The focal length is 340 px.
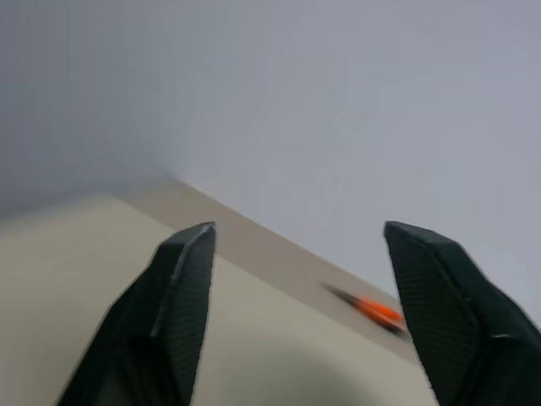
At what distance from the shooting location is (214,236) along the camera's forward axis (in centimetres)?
10.1

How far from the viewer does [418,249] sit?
79mm

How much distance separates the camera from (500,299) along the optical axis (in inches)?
2.43

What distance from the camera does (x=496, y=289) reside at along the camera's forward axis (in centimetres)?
6.4

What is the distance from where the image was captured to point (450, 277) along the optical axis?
0.067 metres

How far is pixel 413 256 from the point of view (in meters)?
0.081

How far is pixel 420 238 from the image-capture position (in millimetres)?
80

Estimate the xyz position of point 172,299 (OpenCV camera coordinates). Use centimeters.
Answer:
(-1.8, 1.8, 6.3)

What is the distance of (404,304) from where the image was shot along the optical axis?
8.7 centimetres

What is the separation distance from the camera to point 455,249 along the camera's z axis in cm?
7.4
